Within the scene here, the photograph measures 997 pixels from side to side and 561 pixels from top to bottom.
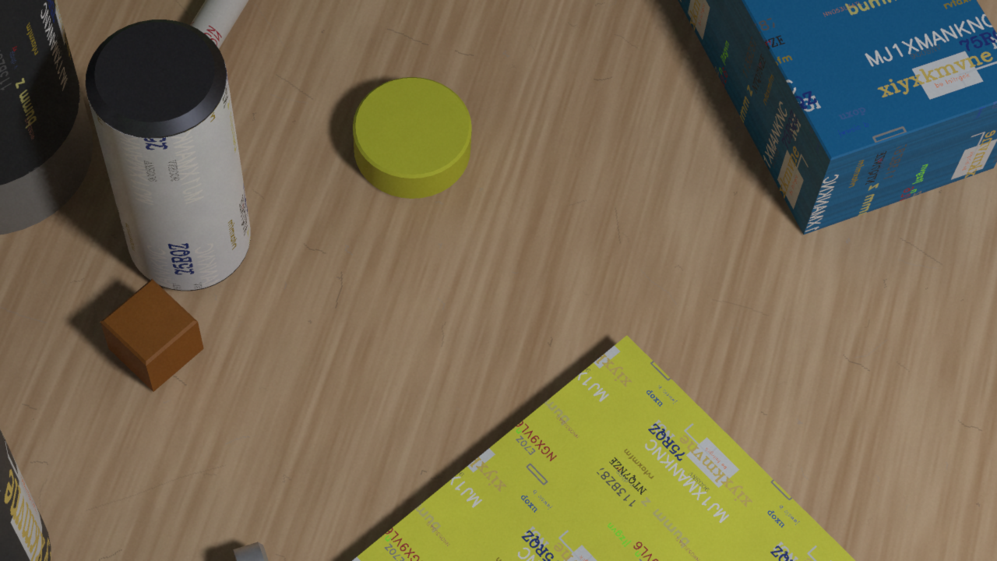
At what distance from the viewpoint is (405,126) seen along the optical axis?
875 millimetres

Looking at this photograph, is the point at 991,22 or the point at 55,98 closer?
the point at 55,98

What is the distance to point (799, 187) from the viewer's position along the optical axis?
2.841 ft

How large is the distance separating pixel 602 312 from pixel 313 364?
126mm

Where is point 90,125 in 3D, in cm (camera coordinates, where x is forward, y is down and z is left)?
(89.3, -6.9, 18.3)

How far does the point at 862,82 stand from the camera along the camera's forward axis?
0.841 meters

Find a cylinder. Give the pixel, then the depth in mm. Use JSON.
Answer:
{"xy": [412, 137], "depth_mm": 873}

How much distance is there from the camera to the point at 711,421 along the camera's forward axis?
823 millimetres

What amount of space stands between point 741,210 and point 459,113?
13.2 centimetres

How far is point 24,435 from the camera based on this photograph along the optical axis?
2.702 ft

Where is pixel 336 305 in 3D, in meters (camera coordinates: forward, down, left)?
(0.856, 0.011, 0.070)

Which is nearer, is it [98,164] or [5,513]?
[5,513]

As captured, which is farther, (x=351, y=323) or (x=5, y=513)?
(x=351, y=323)

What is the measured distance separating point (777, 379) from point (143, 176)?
0.920ft

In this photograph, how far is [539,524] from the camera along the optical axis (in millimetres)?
799

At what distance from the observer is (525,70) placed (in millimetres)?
915

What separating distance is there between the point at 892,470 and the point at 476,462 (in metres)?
0.175

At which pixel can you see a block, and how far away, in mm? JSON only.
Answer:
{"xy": [153, 335], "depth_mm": 815}

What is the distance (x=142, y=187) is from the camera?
77.6cm
